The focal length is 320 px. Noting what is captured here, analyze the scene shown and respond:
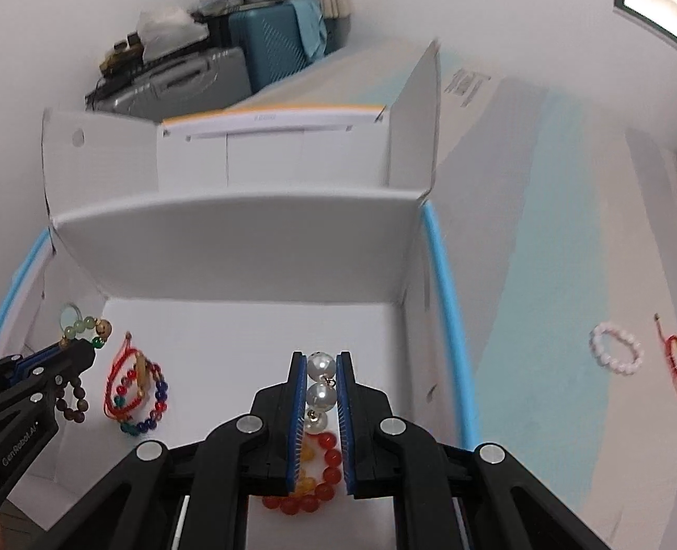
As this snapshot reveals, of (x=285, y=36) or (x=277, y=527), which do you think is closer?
(x=277, y=527)

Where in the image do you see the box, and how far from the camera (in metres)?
(238, 247), 0.246 metres

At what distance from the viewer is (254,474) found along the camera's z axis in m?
0.060

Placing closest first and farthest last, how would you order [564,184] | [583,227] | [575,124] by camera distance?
[583,227], [564,184], [575,124]

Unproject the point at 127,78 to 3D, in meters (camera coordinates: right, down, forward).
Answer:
(-0.530, -0.509, 0.576)

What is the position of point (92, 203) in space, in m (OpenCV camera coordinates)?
(-0.269, -0.081, 0.272)

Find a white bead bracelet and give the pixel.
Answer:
(617, 349)

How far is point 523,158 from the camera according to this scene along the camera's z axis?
51.1cm

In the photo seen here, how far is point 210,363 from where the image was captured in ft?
0.847

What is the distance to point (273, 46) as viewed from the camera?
0.808 m

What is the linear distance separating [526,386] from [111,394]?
14.81 inches

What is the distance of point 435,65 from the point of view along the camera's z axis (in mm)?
183

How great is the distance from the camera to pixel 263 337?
0.904 ft

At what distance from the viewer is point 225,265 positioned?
0.858 feet

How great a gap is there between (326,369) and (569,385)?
0.252 meters

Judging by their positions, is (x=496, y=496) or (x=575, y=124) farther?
(x=575, y=124)

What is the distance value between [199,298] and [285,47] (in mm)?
937

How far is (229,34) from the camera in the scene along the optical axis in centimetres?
74.6

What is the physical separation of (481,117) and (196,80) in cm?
71.8
